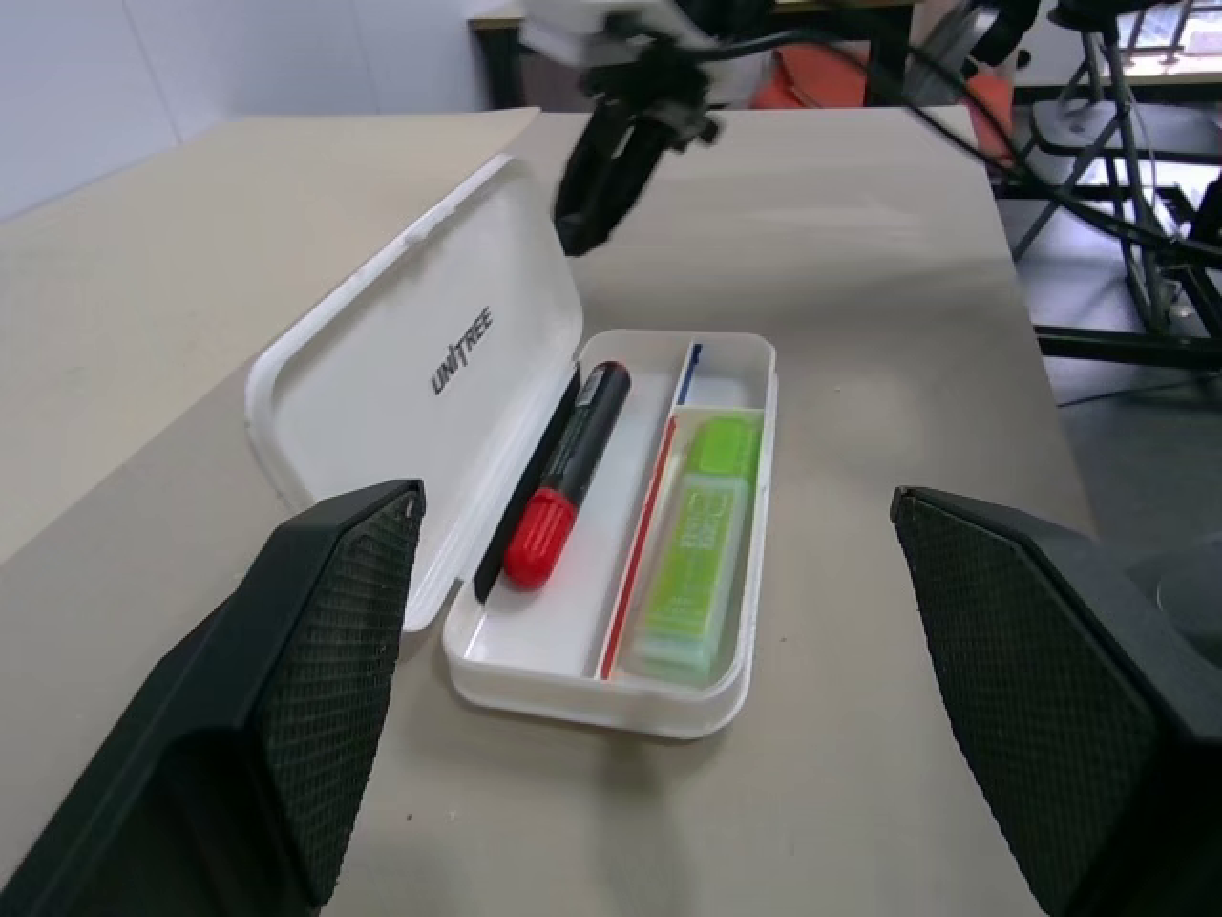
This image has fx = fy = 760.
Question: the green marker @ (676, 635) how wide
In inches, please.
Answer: about 0.9 in

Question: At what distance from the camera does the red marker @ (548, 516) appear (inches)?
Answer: about 10.2 in

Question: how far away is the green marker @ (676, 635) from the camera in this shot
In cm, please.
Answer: about 22.7 cm

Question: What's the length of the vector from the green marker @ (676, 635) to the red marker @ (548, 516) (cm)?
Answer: about 6.2 cm

